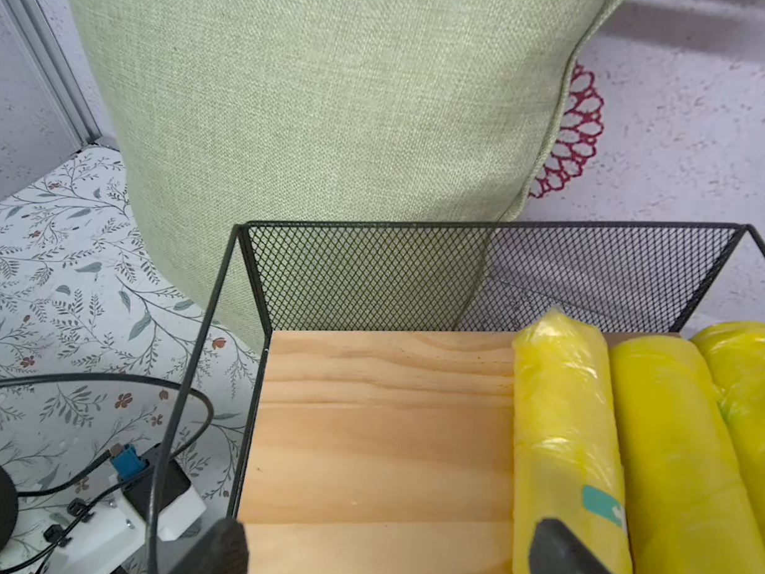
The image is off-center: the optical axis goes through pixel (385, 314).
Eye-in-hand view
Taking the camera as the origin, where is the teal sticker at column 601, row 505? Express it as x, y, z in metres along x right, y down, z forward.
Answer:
(0.091, 0.078, 0.177)
